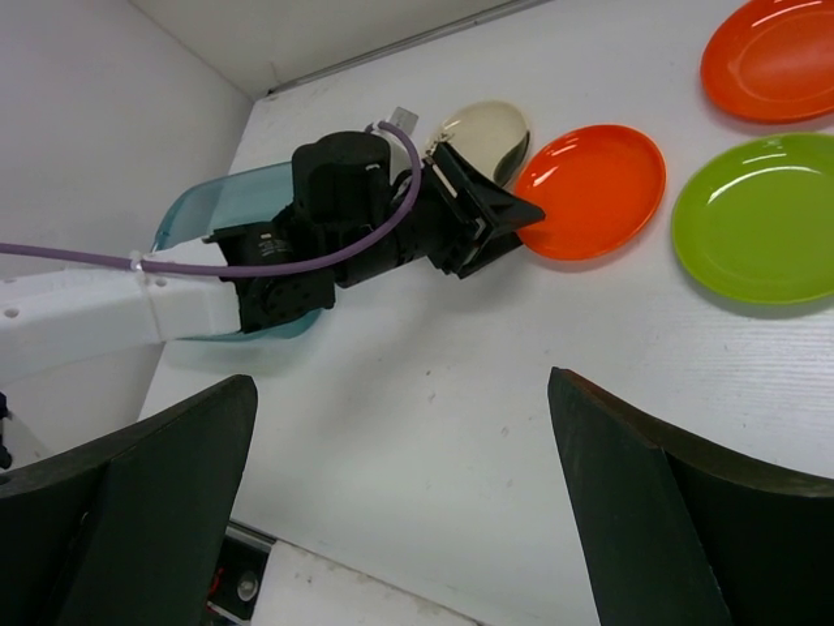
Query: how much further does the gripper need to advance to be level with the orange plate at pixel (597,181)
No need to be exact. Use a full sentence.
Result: Only counting the approach direction, the orange plate at pixel (597,181) is forward of the fingertip plane by 35 centimeters.
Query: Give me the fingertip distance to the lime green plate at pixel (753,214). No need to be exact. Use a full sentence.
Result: Right now, the lime green plate at pixel (753,214) is 40 centimeters from the gripper tips.
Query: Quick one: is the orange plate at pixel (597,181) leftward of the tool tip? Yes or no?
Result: No
